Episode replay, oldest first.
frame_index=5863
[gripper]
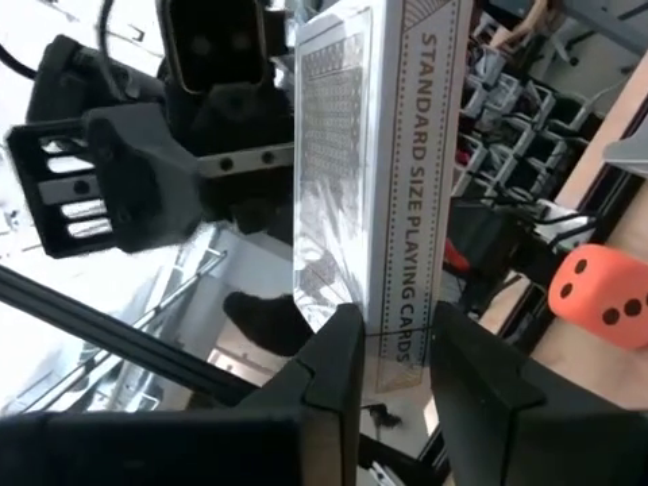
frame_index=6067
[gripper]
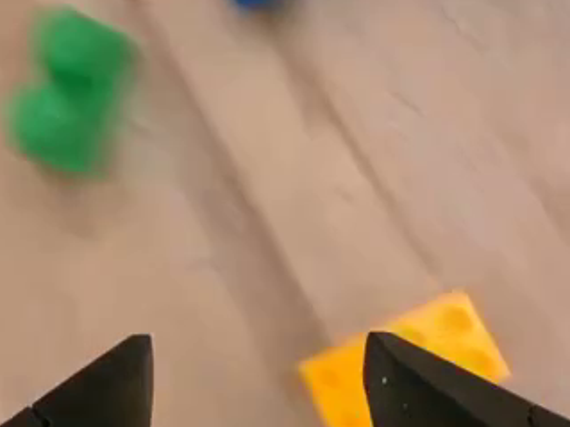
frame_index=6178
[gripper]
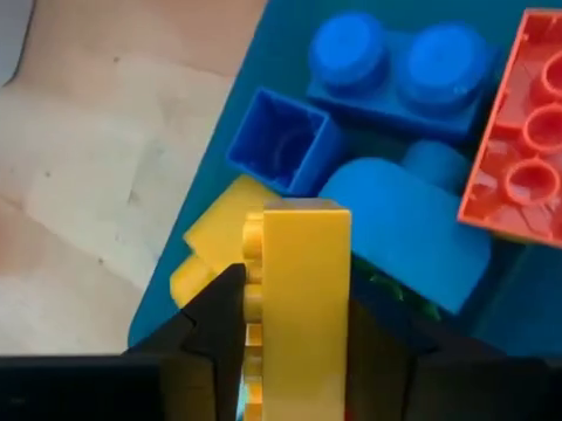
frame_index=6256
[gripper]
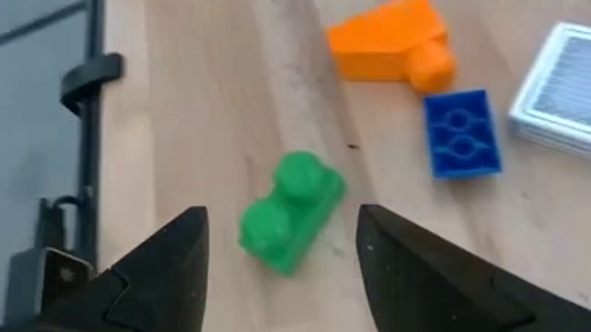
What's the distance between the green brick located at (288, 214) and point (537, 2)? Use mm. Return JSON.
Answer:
{"answer_mm": 203}
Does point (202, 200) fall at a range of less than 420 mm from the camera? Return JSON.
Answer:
{"answer": true}
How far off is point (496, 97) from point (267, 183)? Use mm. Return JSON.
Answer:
{"answer_mm": 141}
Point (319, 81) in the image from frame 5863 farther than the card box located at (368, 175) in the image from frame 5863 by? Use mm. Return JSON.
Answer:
{"answer_mm": 38}
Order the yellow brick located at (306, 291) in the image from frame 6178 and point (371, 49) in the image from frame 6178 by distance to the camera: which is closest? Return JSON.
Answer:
{"answer": "yellow brick located at (306, 291) in the image from frame 6178"}
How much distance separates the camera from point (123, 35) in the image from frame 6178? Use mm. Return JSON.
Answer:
{"answer_mm": 246}
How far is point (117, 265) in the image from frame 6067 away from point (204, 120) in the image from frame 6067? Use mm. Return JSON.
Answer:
{"answer_mm": 73}
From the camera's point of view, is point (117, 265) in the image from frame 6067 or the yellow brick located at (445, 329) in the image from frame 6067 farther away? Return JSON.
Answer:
{"answer": "point (117, 265) in the image from frame 6067"}
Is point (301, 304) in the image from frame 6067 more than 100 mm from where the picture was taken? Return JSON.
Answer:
{"answer": true}
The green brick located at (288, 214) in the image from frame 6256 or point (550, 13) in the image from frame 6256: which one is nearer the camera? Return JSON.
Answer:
{"answer": "green brick located at (288, 214) in the image from frame 6256"}
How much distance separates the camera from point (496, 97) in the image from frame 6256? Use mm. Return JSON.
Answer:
{"answer_mm": 296}
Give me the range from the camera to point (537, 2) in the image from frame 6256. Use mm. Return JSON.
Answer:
{"answer_mm": 317}
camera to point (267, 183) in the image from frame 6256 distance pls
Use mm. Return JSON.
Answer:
{"answer_mm": 310}
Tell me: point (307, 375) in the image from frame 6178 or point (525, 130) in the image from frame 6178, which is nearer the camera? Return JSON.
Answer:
{"answer": "point (307, 375) in the image from frame 6178"}
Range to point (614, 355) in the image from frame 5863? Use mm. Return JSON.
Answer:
{"answer_mm": 426}
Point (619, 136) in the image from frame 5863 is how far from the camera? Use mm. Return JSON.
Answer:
{"answer_mm": 588}
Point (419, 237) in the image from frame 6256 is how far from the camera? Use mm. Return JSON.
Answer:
{"answer_mm": 90}
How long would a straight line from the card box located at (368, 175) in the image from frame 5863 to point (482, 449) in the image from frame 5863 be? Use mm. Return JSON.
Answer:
{"answer_mm": 53}
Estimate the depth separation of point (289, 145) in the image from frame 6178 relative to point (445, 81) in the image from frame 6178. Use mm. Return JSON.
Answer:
{"answer_mm": 28}
